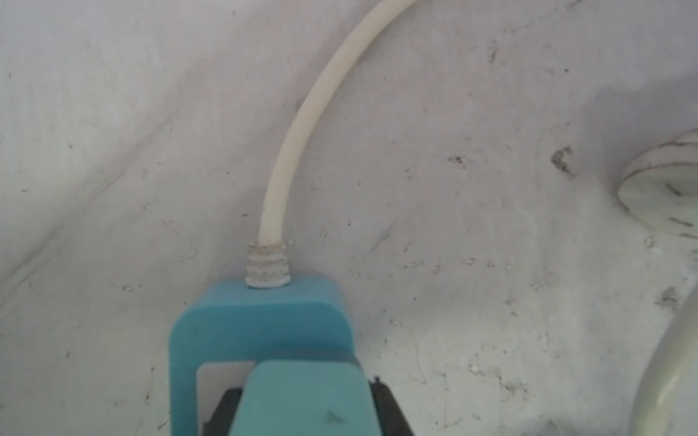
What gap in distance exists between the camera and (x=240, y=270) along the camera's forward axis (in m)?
0.132

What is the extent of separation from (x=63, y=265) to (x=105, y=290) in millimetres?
17

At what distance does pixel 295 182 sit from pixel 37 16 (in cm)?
11.0

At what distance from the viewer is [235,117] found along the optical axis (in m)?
0.131

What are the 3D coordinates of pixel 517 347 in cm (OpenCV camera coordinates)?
(5.6, 4.0, 14.3)

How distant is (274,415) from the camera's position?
0.238 feet

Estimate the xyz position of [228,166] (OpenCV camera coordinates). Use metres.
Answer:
(-0.043, -0.017, 0.131)

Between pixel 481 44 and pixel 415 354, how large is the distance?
0.342 feet

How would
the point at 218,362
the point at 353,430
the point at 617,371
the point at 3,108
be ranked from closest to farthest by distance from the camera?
the point at 353,430
the point at 218,362
the point at 3,108
the point at 617,371

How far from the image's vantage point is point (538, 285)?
0.144 meters

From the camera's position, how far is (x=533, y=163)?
5.64 inches

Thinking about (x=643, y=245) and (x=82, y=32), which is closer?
(x=82, y=32)

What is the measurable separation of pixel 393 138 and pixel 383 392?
0.256 ft

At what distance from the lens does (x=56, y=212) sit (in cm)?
12.5

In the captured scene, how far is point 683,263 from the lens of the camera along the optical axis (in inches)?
5.89

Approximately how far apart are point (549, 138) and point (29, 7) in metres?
0.192

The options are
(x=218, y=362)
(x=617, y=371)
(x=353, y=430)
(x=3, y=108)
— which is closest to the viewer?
(x=353, y=430)

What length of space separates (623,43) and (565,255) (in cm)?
7.4

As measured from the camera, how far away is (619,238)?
0.147 metres

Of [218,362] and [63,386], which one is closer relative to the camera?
[218,362]

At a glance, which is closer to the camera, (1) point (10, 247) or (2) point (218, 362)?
(2) point (218, 362)

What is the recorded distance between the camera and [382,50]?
137 mm

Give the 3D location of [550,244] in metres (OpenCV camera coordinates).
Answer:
(0.068, 0.008, 0.144)
